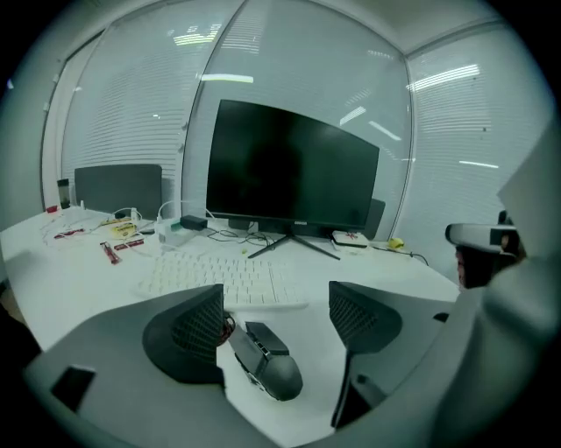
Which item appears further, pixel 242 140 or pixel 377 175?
pixel 377 175

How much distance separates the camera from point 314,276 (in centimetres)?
35.9

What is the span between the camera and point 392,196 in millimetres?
693

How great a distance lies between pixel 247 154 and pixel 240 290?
0.35 metres

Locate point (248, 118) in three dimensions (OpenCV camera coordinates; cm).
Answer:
(-9.2, -30.0, 31.9)

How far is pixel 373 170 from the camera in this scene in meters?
0.46

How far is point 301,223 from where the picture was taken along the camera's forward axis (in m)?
0.45

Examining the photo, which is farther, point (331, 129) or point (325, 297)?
point (331, 129)

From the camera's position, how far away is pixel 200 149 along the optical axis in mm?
450

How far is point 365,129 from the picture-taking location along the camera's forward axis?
54.0 cm

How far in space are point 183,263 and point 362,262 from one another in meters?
0.59

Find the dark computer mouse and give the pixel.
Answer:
(268,363)

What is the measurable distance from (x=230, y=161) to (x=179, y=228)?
0.30 meters

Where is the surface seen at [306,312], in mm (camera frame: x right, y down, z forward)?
(53, 187, 237)

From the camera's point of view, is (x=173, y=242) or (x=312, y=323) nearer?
(x=312, y=323)

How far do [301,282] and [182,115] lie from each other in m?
0.76

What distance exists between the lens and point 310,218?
0.45 meters

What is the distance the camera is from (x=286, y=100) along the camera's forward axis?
44.7cm
